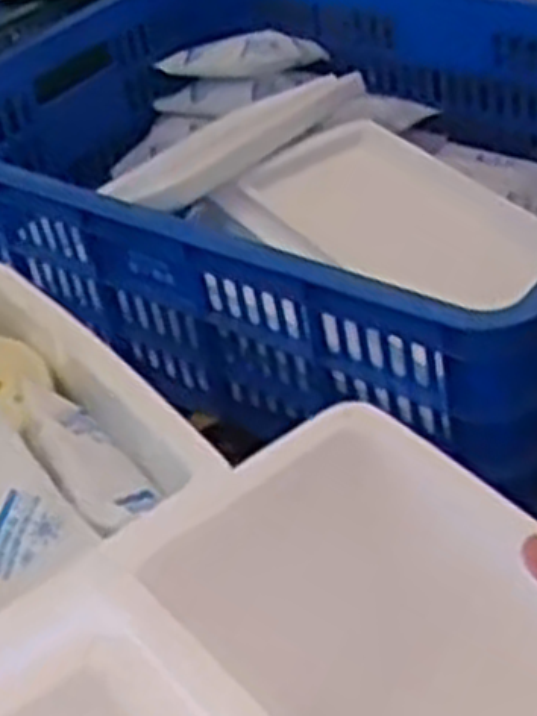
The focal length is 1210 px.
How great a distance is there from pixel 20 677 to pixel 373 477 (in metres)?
0.178

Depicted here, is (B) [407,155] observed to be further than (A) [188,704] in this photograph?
Yes

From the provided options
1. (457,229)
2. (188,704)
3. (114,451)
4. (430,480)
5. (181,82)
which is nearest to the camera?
(188,704)

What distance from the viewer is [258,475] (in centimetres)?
59.7

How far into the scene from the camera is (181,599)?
0.598 m

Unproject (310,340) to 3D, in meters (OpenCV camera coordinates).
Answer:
(0.027, -0.012, 0.793)

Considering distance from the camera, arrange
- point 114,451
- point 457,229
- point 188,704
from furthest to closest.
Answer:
point 457,229 > point 114,451 > point 188,704

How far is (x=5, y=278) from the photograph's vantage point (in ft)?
2.487

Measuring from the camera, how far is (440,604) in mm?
598

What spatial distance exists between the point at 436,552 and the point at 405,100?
61.1cm

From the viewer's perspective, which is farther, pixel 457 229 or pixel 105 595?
pixel 457 229

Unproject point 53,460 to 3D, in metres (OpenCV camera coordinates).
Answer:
(-0.110, 0.051, 0.650)

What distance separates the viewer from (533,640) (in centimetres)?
59.0

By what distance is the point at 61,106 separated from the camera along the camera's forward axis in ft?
3.647

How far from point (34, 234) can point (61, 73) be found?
241mm

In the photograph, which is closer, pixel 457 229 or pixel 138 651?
pixel 138 651

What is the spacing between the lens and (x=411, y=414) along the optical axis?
0.767 meters

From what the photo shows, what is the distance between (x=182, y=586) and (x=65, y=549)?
6.0 centimetres

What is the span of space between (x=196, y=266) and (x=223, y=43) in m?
0.396

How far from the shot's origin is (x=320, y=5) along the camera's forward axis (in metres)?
1.108

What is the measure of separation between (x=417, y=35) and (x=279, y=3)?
140 millimetres

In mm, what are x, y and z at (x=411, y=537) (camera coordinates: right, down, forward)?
(69, 84, 592)

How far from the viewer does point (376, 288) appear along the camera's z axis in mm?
702
